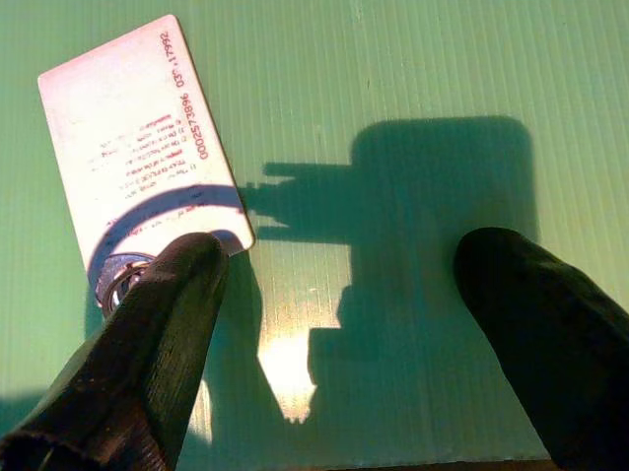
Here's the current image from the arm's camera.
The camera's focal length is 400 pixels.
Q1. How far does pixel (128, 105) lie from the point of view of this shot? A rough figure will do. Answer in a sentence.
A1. I'd estimate 121 millimeters.

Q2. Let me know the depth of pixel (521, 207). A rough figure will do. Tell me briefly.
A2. Depth: 108 millimeters.

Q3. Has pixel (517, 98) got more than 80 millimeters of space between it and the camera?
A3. yes

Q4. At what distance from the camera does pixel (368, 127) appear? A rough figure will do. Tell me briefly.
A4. 116 millimeters.

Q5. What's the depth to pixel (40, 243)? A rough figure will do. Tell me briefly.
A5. Roughly 121 millimeters from the viewpoint.

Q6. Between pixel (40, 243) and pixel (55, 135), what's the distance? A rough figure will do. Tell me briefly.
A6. Just about 34 millimeters.

